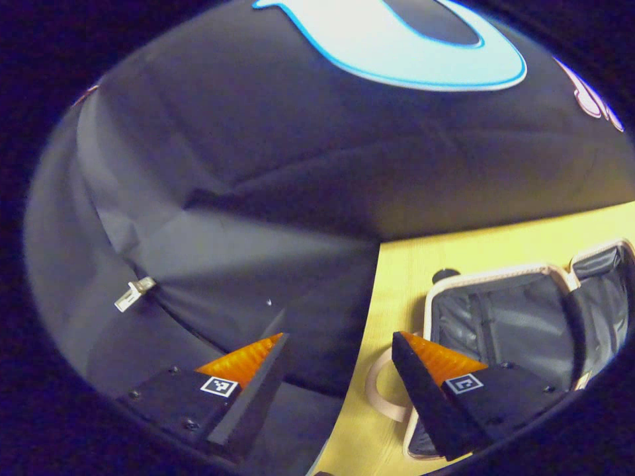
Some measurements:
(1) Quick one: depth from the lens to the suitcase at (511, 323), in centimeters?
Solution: 15.4
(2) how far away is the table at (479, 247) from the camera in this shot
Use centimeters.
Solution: 33.3
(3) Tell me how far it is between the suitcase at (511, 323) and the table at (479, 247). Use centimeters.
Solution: 22.2
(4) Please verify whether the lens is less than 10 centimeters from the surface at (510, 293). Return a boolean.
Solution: False
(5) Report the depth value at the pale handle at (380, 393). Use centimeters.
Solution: 19.0
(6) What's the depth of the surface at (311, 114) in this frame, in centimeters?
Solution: 19.8
